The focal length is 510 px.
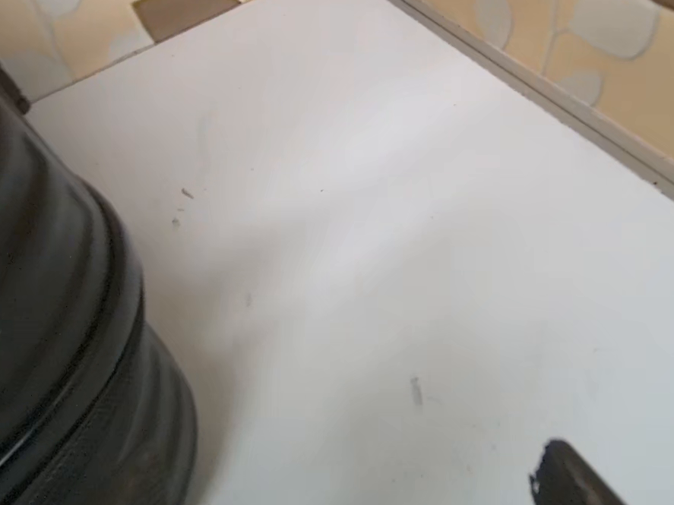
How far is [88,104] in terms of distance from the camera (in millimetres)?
441

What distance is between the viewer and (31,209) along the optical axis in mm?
134

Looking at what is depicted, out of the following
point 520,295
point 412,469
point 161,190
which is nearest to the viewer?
point 412,469

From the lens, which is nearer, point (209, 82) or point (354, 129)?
point (354, 129)

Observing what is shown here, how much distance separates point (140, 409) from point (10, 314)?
2.59 inches

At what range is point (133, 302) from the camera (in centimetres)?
16.9

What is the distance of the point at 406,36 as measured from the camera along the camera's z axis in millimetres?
417

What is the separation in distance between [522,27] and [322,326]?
0.292 m

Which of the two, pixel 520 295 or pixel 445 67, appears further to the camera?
pixel 445 67

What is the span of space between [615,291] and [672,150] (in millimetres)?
137

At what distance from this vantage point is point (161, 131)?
0.397 m

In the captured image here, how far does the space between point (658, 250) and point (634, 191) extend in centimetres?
3.9

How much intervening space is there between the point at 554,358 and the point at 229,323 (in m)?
0.166

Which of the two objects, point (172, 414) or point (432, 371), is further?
point (432, 371)

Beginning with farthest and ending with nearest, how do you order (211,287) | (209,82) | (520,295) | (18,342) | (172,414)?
(209,82)
(211,287)
(520,295)
(172,414)
(18,342)

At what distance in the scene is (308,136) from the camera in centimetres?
36.5

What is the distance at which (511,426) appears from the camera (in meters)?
0.234

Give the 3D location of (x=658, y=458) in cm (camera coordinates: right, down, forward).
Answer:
(12.9, 7.6, 21.8)

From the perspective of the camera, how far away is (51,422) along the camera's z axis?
0.480 feet

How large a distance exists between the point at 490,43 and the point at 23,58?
1.404 ft

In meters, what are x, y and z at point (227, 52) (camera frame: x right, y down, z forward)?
(-0.100, -0.172, 0.450)

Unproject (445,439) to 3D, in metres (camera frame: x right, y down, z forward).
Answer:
(0.047, 0.074, 0.235)

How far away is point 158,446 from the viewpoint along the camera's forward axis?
0.647 ft
